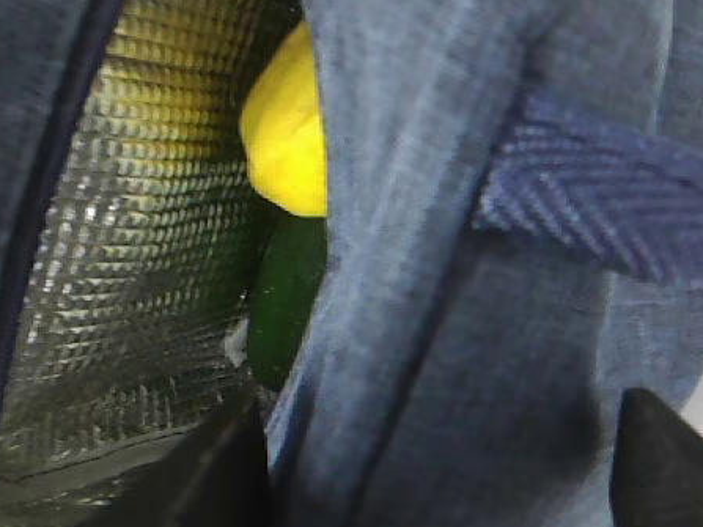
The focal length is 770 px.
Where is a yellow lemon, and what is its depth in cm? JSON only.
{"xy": [279, 126], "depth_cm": 21.9}
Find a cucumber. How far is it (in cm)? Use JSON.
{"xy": [293, 263], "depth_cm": 28.0}
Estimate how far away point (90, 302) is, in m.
0.218
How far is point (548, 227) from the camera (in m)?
0.097
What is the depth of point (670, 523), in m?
0.093
